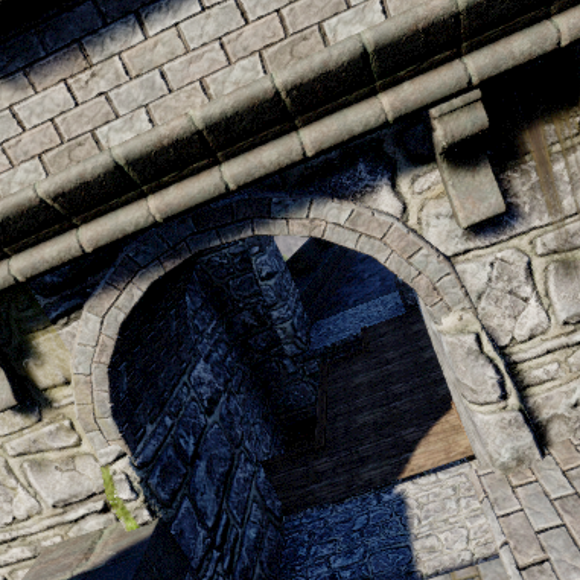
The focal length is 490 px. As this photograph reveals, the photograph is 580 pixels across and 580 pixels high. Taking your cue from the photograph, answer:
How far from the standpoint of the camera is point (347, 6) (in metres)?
2.75

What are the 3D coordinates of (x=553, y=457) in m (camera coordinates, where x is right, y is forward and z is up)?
(2.17, 3.77, -1.38)

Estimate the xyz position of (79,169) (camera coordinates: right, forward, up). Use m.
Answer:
(-1.25, 3.10, 0.72)

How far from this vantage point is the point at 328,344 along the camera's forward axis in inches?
490

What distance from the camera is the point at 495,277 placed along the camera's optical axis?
3.57 metres

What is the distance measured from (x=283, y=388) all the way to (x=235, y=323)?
222cm

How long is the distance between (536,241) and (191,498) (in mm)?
3915

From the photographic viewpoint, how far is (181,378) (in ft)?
18.4

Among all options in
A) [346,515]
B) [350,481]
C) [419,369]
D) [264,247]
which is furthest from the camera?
[264,247]

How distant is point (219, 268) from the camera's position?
12150 millimetres

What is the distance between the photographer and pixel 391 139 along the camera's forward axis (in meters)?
3.37

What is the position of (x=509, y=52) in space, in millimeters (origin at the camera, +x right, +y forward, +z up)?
(1284, 2785, 1374)

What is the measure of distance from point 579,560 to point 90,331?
3.81 metres

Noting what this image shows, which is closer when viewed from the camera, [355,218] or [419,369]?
[355,218]

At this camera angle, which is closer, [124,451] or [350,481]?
[124,451]

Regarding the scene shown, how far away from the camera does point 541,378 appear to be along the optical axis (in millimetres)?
3761

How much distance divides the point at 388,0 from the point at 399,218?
53.6 inches

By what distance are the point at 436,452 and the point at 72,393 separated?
16.0 feet

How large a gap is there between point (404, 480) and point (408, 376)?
5.84 meters

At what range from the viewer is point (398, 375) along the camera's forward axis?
30.5 feet

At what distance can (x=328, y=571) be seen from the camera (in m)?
5.66

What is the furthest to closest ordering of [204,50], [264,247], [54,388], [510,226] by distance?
[264,247]
[54,388]
[510,226]
[204,50]

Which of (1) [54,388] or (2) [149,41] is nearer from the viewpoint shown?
(2) [149,41]
